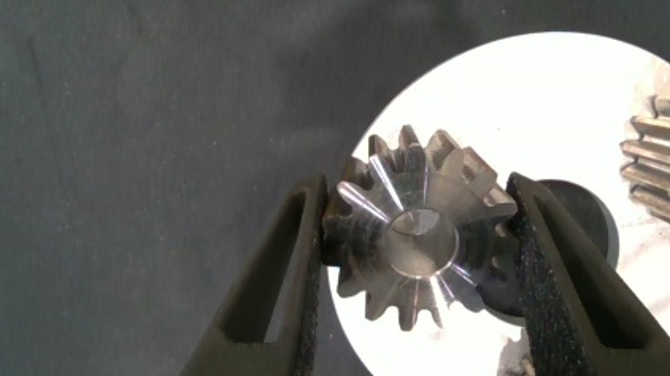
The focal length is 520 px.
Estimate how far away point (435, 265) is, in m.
0.112
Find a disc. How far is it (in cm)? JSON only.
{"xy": [535, 100], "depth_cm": 15.7}
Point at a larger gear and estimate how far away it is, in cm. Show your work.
Pixel: (419, 211)
Edges: (324, 219), (507, 237)
Apparent size = √((507 - 324)² + (237 - 219)²) = 184 px
True size ≈ 4.0 cm
Distance from the camera = focal length · true size / apparent size = 520 · 4.0 / 184 = 11.3 cm
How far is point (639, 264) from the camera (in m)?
0.174
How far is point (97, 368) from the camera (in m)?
0.183
